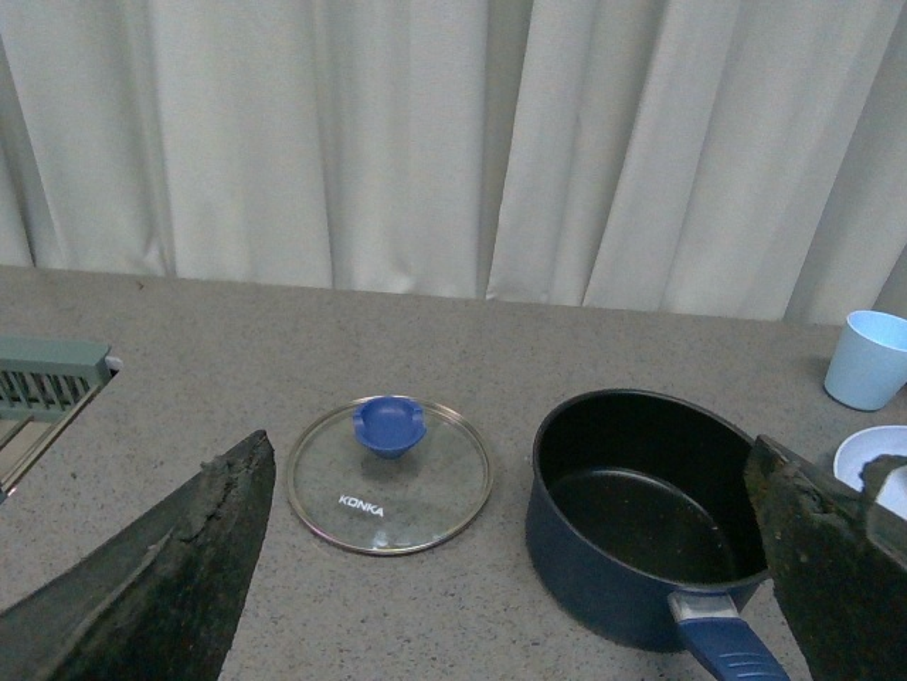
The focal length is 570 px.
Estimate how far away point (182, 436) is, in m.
0.494
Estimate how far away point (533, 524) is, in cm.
38.7
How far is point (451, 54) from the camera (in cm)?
56.6
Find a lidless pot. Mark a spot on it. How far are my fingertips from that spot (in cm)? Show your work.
Where the fingertips would meet: pixel (510, 452), depth ≈ 10.2 cm
Lidless pot: pixel (644, 539), depth ≈ 42.7 cm
Forward = object depth − fingertip depth = 42.7 − 10.2 = 32.5 cm
Right of the fingertips ≈ 13.5 cm
Down from the fingertips ≈ 12.6 cm
Total distance = √(forward² + right² + down²) = √(32.5² + 13.5² + 12.6²) = 37.4 cm
